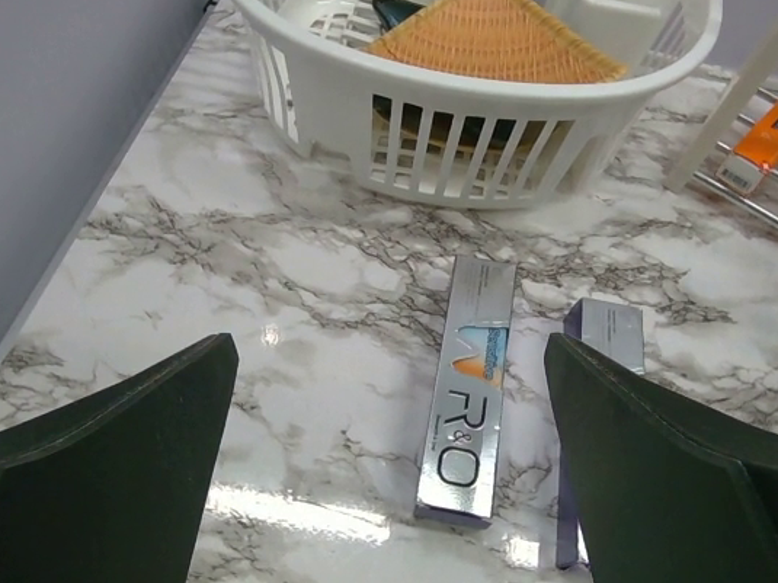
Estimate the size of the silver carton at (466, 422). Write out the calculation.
True span ≈ 18.5 cm
Opposite edges: (451, 519), (492, 262)
Span in the image = √((492 - 451)² + (519 - 262)²) = 260 px
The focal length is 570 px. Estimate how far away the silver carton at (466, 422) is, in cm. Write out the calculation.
Depth = focal length × true span / span in the image = 570 × 18.5 / 260 = 40.6 cm
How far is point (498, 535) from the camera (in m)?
0.371
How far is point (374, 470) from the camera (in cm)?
38.6
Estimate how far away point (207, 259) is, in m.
0.458
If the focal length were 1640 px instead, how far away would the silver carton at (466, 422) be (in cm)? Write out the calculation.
Depth = focal length × true span / span in the image = 1640 × 18.5 / 260 = 116.7 cm
